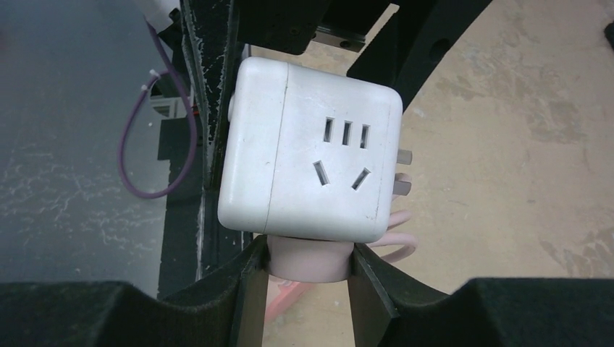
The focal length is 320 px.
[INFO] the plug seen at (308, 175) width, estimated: 5.6 cm
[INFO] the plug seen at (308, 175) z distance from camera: 10.0 cm
